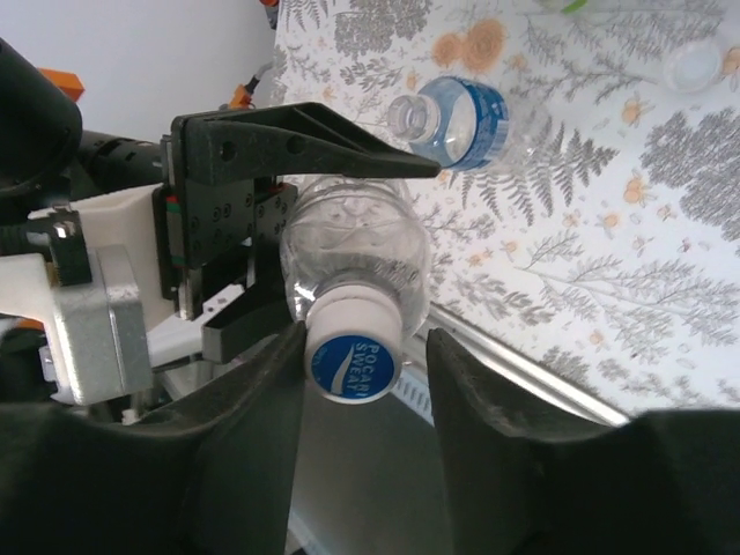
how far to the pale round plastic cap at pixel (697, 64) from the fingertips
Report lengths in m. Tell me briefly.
Roughly 0.316 m.

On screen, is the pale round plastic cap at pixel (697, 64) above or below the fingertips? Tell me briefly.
In the image, the pale round plastic cap at pixel (697, 64) is above the fingertips.

